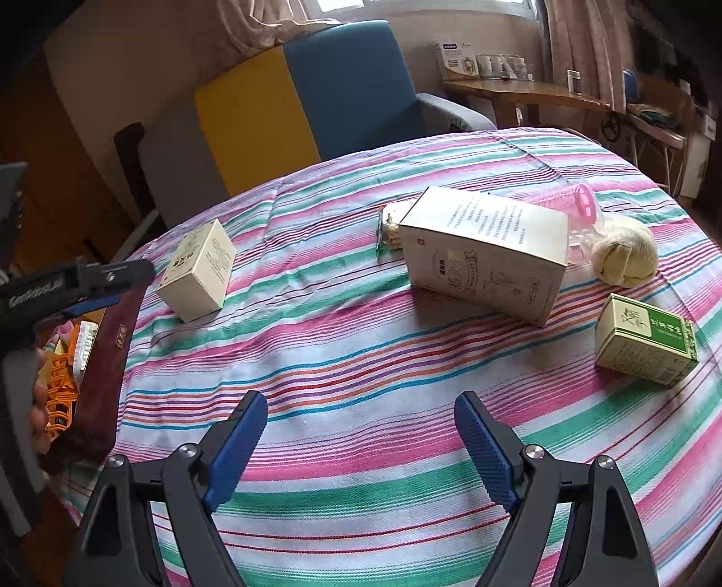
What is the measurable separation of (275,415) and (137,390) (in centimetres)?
15.9

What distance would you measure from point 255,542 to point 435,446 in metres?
0.108

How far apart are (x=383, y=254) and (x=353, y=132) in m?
0.785

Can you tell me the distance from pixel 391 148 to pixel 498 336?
0.359 meters

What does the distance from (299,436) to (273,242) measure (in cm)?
21.2

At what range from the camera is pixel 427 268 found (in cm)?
16.7

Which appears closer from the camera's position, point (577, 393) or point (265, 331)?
point (577, 393)

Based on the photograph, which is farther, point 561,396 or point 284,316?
point 284,316

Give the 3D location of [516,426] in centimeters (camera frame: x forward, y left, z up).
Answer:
(11.1, -7.5, -5.3)

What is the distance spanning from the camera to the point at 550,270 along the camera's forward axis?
0.362ft

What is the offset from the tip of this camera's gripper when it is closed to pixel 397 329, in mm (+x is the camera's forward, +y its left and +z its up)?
(39, -21, 29)

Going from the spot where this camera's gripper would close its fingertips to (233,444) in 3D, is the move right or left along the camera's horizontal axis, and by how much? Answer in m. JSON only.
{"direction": "left", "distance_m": 0.044}

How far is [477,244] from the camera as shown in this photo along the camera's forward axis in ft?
0.427

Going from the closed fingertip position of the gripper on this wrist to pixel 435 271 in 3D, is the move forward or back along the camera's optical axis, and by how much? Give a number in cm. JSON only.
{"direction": "forward", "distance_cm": 3.4}

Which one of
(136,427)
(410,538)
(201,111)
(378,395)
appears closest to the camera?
(410,538)

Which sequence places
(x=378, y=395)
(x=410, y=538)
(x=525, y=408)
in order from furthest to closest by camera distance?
(x=378, y=395)
(x=525, y=408)
(x=410, y=538)

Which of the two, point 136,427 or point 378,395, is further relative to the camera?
point 136,427

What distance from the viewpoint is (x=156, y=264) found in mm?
365

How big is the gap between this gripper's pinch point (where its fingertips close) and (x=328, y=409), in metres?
0.029

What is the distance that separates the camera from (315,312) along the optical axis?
0.197 meters

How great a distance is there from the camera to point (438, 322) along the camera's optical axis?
163mm

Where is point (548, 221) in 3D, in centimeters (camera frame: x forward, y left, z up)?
(12.1, -10.3, 5.3)

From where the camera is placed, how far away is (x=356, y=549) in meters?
0.094

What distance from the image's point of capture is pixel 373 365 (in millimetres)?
157

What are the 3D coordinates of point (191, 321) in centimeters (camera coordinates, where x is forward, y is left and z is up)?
(24.2, 16.9, -0.4)

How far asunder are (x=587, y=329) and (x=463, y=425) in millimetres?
107

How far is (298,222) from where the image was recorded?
294 millimetres
